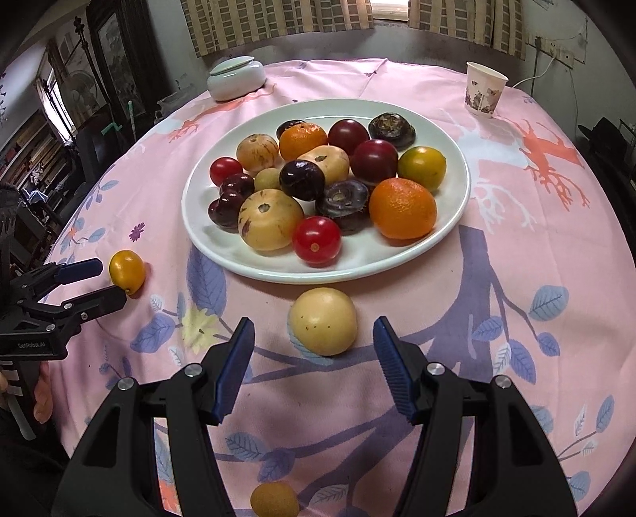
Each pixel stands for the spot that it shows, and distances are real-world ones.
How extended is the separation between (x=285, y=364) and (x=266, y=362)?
0.039ft

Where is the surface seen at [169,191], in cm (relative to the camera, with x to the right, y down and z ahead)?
(-18.3, -8.6, 26.0)

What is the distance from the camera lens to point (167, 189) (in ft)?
0.87

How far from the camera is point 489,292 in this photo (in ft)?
0.45

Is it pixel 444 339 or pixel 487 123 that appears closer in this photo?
pixel 444 339

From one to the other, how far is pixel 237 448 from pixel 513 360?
179mm

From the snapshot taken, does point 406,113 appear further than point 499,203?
Yes

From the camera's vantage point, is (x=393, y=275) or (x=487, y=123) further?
(x=487, y=123)

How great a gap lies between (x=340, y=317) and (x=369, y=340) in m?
0.04

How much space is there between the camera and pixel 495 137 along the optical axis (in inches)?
9.06

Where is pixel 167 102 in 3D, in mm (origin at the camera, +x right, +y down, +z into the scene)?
(-666, -708, 781)

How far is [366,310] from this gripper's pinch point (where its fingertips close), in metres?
0.04

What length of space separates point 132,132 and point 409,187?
1.89m

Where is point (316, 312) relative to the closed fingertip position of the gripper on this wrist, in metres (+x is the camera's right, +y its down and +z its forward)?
(0.000, -0.010, -0.010)

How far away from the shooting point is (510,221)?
16.1cm

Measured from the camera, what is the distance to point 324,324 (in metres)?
0.12

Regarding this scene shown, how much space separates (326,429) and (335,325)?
0.201ft

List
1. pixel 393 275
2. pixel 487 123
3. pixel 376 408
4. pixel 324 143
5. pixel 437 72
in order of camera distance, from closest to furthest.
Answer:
pixel 376 408, pixel 393 275, pixel 324 143, pixel 487 123, pixel 437 72

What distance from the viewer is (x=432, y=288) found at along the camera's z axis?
14.7 cm

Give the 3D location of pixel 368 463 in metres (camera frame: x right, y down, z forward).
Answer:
(0.029, 0.109, 0.095)

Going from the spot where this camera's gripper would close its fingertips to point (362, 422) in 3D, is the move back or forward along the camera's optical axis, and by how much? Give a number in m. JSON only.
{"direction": "back", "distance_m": 0.018}

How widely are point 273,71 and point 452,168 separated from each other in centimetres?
60.0

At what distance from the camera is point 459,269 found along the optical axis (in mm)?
150

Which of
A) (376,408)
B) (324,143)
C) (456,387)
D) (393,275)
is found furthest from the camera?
(324,143)

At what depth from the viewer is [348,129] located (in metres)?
0.20

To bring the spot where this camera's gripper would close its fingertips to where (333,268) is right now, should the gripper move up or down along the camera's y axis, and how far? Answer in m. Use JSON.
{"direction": "up", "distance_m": 0.031}

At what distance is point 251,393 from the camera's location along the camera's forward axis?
0.13 metres
